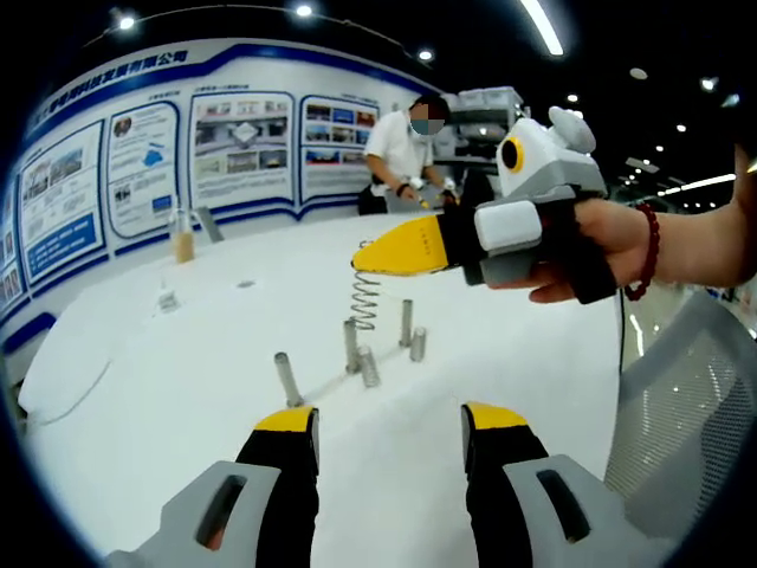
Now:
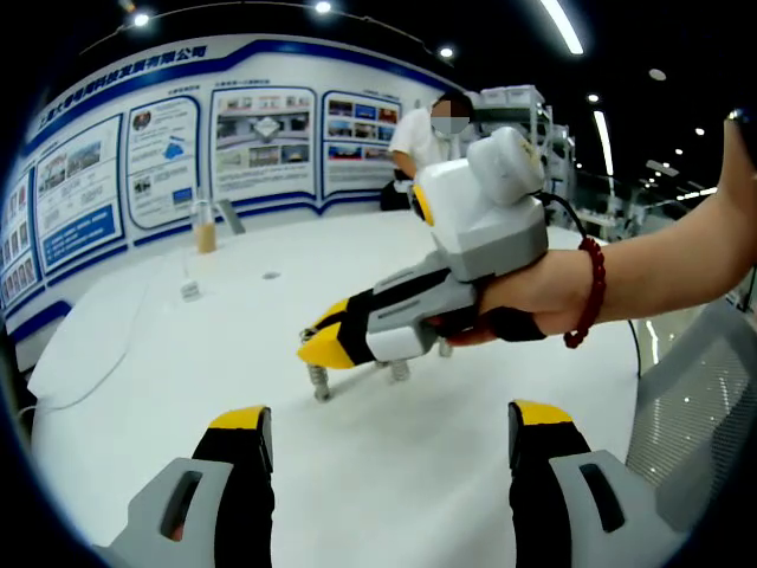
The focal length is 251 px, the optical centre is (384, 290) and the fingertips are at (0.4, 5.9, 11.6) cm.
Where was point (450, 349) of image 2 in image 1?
[421, 353]
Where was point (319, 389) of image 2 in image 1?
[292, 399]
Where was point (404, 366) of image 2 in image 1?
[375, 374]
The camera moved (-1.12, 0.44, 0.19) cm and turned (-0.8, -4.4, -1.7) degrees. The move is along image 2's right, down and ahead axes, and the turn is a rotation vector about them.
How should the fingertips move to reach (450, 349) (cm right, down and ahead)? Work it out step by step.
In image 1: (421, 353)
Lens distortion: too large to triangulate
Depth by eye ~ 26.5 cm
Right of the camera ~ 7.2 cm
Down from the camera ~ 6.6 cm
From the fingertips = (right, down, depth) - fingertips = (7.2, 6.6, 26.5) - (0.4, 5.9, 11.6) = (6.8, 0.7, 14.9) cm
If I closed now, would that point be between the fingertips? no
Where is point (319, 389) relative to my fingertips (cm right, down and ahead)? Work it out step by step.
In image 1: (292, 399)
Lens distortion: too large to triangulate
Depth by eye ~ 20.1 cm
Right of the camera ~ -5.6 cm
Down from the camera ~ 8.7 cm
From the fingertips = (right, down, depth) - fingertips = (-5.6, 8.7, 20.1) - (0.4, 5.9, 11.6) = (-6.0, 2.8, 8.5) cm
If I closed now, would that point be between the fingertips? no
